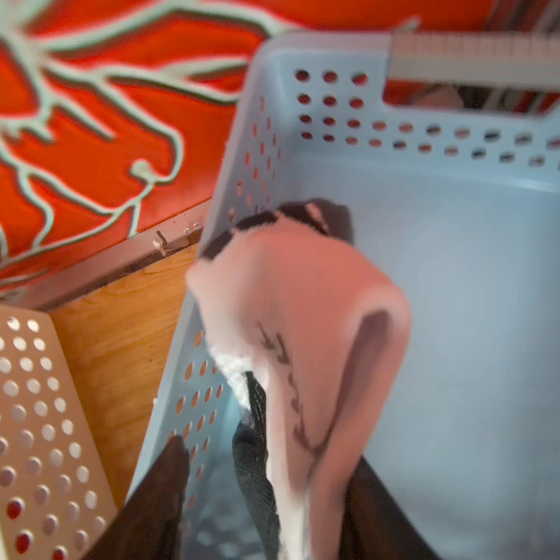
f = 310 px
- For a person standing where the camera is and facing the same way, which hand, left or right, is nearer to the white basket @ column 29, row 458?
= left
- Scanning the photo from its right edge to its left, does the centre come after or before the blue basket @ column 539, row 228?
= after
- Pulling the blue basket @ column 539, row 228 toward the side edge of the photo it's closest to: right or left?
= right
